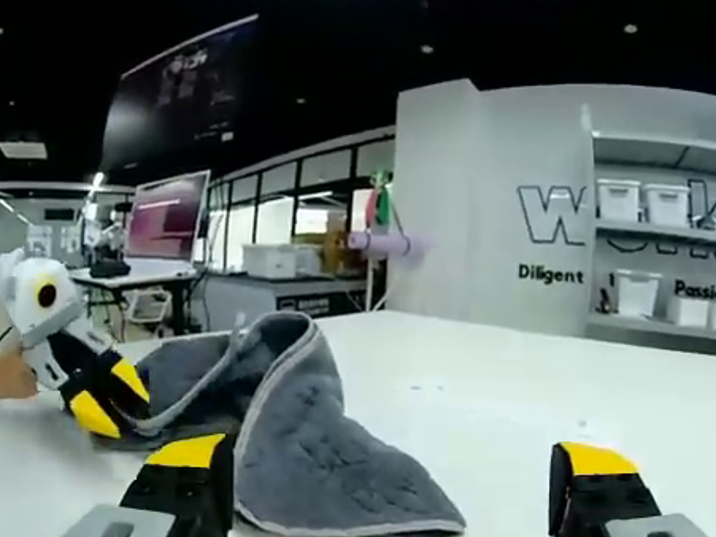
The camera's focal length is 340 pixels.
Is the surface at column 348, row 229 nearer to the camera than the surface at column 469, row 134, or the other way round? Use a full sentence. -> Looking at the surface at column 469, row 134 and the surface at column 348, row 229, what sits nearer the lens is the surface at column 469, row 134.
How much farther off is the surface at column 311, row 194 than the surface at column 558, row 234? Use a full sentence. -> The distance from the camera to the surface at column 311, row 194 exceeds that to the surface at column 558, row 234 by 2.34 m.
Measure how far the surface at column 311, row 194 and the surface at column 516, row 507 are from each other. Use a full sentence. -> distance from the surface at column 311, row 194 to the surface at column 516, row 507 is roughly 4.59 m
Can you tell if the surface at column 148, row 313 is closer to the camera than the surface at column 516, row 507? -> No
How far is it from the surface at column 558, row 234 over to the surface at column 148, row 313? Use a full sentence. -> The direct distance between the surface at column 558, row 234 and the surface at column 148, row 313 works out to 3.41 m.
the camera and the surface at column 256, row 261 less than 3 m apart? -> Yes
